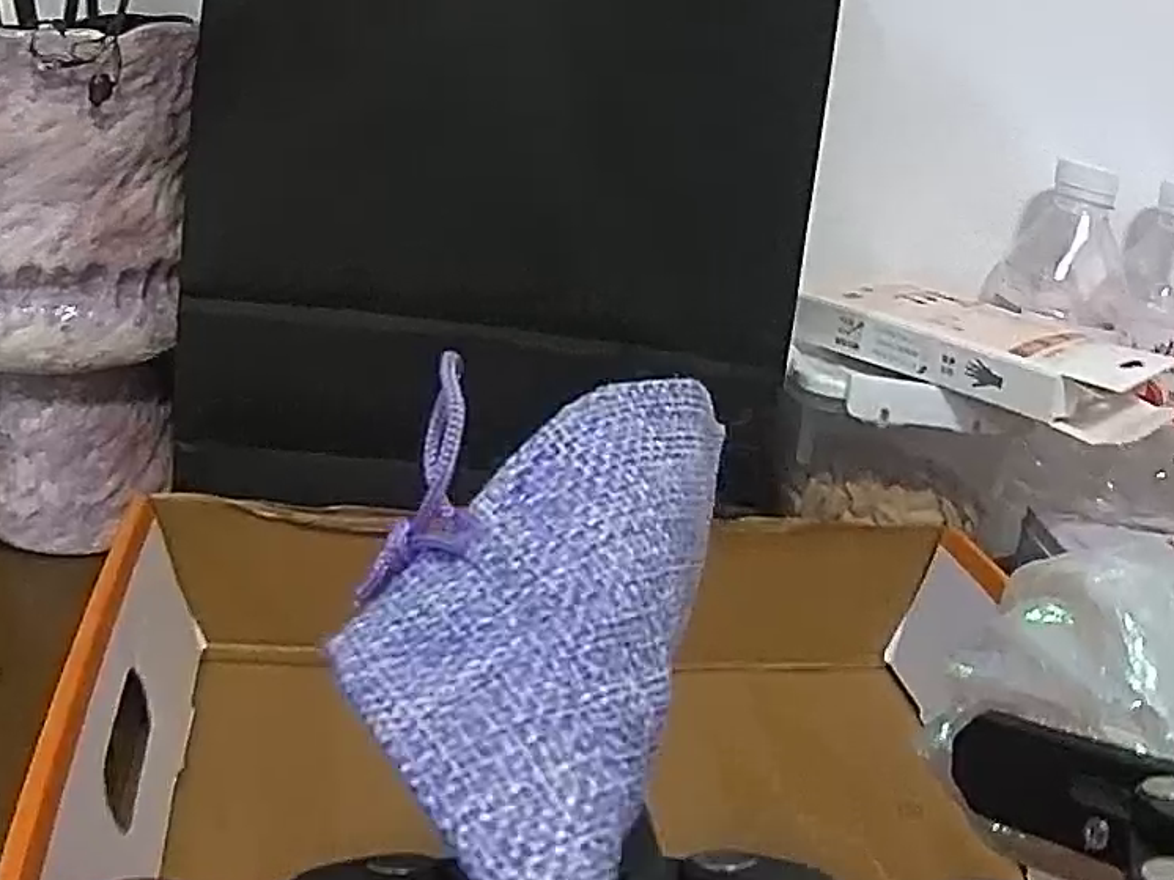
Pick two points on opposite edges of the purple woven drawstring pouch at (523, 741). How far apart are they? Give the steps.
True size ≈ 3.0 cm
Edge pixels: (360, 715), (650, 762)
Size in the image = √((650 − 360)² + (762 − 715)²) = 294 px
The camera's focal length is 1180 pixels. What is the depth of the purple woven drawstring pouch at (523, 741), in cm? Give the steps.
Distance = focal length × true size ÷ size in the image = 1180 × 3.0 ÷ 294 = 12.0 cm
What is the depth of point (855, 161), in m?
0.550
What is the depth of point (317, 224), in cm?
45.7
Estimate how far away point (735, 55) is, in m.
0.421
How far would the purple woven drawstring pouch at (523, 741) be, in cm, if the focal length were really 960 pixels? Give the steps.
Distance = focal length × true size ÷ size in the image = 960 × 3.0 ÷ 294 = 9.8 cm
